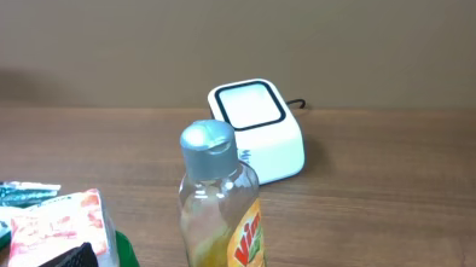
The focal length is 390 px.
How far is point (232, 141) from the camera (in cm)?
22.4
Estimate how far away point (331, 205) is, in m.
0.41
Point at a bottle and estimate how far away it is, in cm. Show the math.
Location: (221, 222)
Edges: (184, 237), (260, 227)
Span in pixels = sqrt((260 - 184)^2 + (237 - 227)^2) = 77 px
Actual span ≈ 4.7 cm
Depth = focal length * actual span / span in pixels = 390 * 4.7 / 77 = 23.8 cm
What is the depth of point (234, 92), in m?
0.50
